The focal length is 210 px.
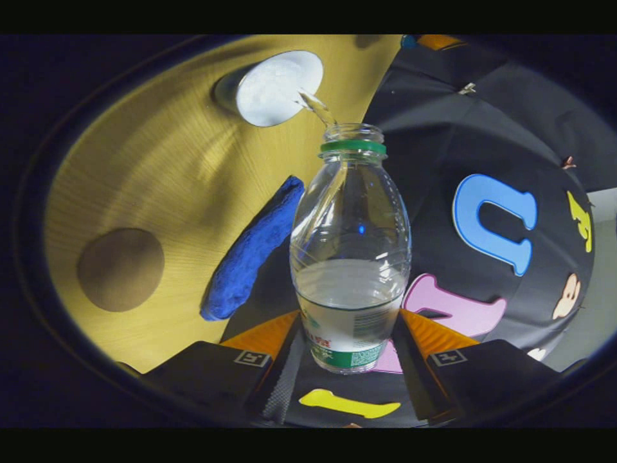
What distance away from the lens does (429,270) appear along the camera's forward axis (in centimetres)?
40.3

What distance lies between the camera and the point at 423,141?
398mm

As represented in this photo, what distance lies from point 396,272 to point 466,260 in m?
0.439

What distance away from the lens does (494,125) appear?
11.89 inches

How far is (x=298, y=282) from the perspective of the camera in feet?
0.339

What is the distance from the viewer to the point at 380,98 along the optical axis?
400 mm

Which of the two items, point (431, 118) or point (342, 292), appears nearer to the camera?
point (342, 292)

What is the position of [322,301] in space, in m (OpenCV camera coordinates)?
(0.006, 0.039, 0.095)

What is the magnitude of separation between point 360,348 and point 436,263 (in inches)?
15.62

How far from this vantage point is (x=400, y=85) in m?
0.369

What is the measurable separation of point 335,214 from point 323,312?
0.181ft

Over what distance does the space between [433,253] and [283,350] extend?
1.427 ft

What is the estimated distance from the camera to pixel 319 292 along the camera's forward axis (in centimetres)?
9.4

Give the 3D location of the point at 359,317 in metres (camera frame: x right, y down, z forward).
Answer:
(0.024, 0.048, 0.091)

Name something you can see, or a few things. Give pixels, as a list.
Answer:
- water bottle (351, 258)
- blue towel (251, 251)
- teacup (270, 86)
- coaster (121, 270)

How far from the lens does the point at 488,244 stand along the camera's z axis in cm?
35.7

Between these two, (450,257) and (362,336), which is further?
(450,257)
